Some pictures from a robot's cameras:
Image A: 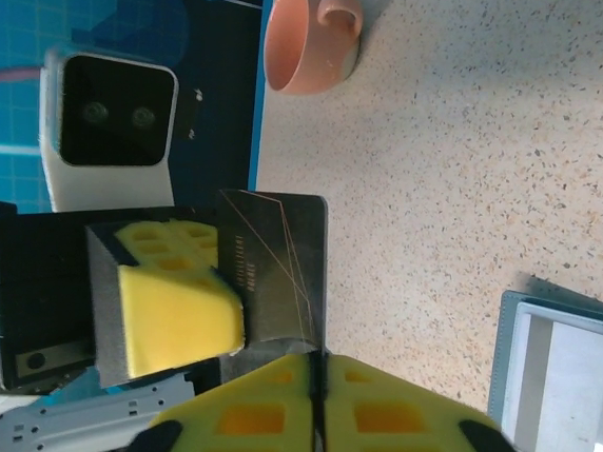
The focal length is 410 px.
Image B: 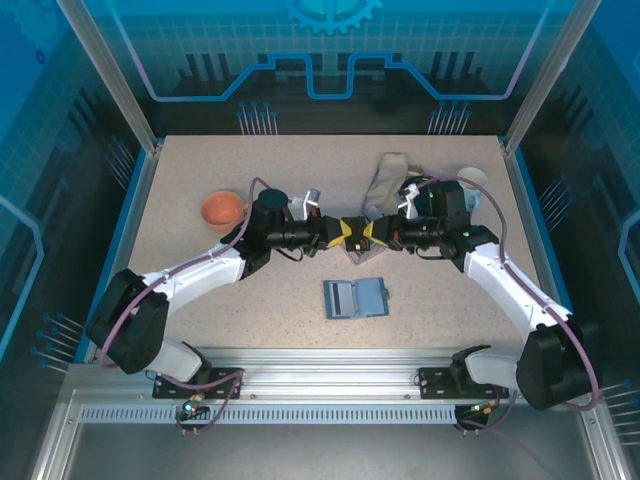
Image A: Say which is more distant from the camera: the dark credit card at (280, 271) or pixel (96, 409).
pixel (96, 409)
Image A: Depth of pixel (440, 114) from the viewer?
about 34.2cm
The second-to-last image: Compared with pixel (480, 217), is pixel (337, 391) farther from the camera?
no
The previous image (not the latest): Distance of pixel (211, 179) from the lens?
about 78.9cm
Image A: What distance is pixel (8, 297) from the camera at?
about 14.8cm
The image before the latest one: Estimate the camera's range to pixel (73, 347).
about 16.4cm
